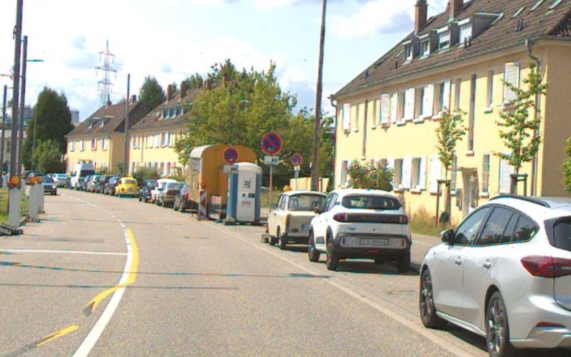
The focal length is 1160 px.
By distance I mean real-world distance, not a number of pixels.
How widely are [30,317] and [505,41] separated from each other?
30860mm

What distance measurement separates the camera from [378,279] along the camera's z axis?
19.3 meters

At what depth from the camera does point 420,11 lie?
205ft

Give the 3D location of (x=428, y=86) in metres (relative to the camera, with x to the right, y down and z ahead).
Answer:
(5.99, -3.69, 49.13)

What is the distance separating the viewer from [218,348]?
35.9 ft

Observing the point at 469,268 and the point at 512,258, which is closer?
the point at 512,258

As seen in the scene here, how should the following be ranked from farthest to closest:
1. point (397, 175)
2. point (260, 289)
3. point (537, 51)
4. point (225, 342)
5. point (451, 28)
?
point (397, 175) → point (451, 28) → point (537, 51) → point (260, 289) → point (225, 342)

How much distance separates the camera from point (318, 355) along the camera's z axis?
10608mm

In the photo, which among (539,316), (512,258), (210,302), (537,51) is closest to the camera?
(539,316)

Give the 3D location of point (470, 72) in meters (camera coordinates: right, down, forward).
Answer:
(7.02, -3.80, 44.32)

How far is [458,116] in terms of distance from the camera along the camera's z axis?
41.0 m

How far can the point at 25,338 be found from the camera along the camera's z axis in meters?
11.3

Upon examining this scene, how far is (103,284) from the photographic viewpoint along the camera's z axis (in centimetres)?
1715

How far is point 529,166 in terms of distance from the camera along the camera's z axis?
38.4m

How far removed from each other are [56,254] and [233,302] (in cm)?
917

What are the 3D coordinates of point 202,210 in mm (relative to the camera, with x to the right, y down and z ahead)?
(-3512, 1277, 48985)

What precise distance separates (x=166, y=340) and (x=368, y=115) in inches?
1898

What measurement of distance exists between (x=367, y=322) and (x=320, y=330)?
99 centimetres

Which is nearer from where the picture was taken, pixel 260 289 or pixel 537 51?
pixel 260 289

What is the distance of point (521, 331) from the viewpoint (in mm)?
10101

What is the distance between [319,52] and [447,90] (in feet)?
17.9

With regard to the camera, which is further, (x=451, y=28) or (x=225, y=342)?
(x=451, y=28)

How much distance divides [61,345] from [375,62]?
53136mm
